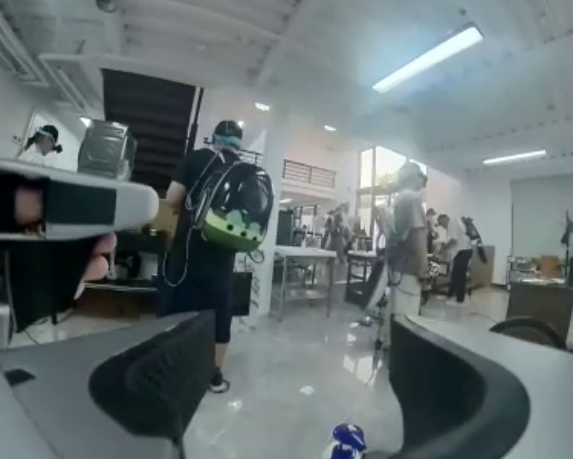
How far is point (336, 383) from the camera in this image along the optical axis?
1.47 meters

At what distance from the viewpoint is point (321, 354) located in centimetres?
186.9

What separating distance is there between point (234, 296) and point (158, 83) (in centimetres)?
278.5

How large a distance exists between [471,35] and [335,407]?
107.19 inches

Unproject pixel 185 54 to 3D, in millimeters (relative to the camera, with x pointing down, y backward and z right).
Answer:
(-1941, -2075, -1190)

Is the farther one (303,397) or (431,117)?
(431,117)

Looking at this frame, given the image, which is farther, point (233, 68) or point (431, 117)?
point (431, 117)

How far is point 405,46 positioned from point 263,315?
3268 mm

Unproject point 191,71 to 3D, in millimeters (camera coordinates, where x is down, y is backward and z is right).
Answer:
(-1732, -2135, -1097)

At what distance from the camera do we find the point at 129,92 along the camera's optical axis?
7.931ft

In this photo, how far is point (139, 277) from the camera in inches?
90.97

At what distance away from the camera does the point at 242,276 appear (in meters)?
2.14

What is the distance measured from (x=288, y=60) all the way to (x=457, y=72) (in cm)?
193.4

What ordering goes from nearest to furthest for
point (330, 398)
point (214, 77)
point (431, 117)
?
1. point (330, 398)
2. point (214, 77)
3. point (431, 117)

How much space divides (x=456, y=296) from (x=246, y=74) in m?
4.78

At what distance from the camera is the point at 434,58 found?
54.83 inches

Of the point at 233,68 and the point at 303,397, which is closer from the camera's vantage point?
the point at 303,397

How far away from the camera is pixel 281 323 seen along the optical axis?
8.143 ft

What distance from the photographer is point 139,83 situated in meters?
2.38

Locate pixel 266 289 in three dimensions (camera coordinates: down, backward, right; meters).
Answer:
(0.679, -2.584, -0.225)

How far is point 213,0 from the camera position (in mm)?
1372

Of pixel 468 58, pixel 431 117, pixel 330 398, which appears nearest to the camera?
pixel 330 398

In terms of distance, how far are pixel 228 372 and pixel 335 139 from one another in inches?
188.77
